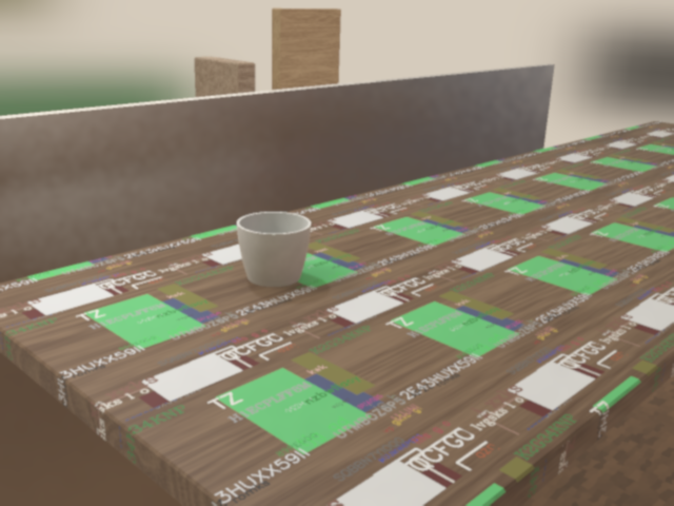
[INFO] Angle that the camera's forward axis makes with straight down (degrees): 70 degrees
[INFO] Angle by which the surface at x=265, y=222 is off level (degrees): 86 degrees
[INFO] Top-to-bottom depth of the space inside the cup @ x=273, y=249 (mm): 62 millimetres
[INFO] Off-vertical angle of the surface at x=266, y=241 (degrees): 3 degrees
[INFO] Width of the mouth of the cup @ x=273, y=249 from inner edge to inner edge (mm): 79 millimetres
